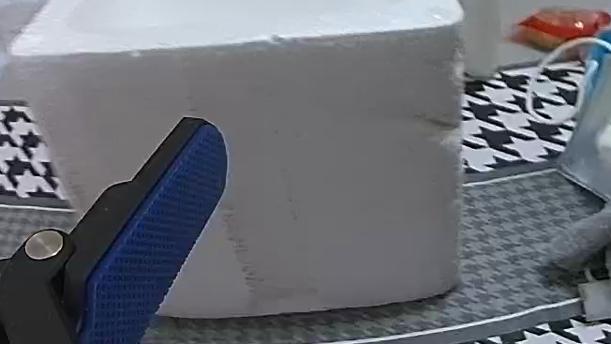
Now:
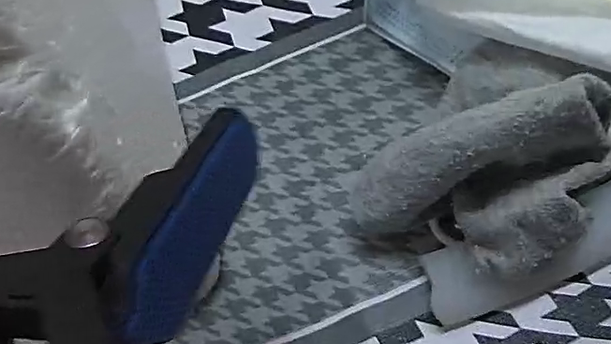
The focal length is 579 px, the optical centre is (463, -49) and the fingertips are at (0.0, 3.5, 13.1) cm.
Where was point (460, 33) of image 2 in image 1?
out of view
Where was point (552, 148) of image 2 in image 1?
out of view
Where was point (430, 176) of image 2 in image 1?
[596, 233]
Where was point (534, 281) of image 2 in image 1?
out of view
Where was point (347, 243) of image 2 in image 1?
[536, 276]
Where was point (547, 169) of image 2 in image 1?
out of view
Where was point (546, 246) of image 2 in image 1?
out of view
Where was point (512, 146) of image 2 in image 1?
out of view
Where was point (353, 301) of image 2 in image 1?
[536, 305]
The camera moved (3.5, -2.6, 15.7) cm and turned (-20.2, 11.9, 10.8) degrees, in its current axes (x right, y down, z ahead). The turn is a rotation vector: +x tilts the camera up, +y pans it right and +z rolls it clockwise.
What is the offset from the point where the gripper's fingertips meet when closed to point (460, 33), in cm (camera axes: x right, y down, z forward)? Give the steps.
Match in image 1: out of view, so can't triangulate
Depth by eye ≈ 19.2 cm
Right of the camera = (x - centre x) * depth / focal length = (460 - 463) * 19.2 / 579 = -0.1 cm
Down from the camera = (y - centre y) * depth / focal length = (33 - (-49)) * 19.2 / 579 = 2.7 cm
From the fingertips = (right, down, depth) - fingertips = (-0.1, 2.7, 19.2) - (0.0, 3.5, 13.1) = (-0.1, -0.8, 6.1) cm
Between the fingers? no
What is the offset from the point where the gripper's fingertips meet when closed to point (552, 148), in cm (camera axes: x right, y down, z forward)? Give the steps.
Match in image 1: out of view, so can't triangulate
Depth by eye ≈ 13.1 cm
Right of the camera ≈ 2.1 cm
Down from the camera ≈ 4.7 cm
From the fingertips = (right, down, depth) - fingertips = (2.1, 4.7, 13.1) - (0.0, 3.5, 13.1) = (2.1, 1.2, 0.0) cm
Between the fingers? maybe
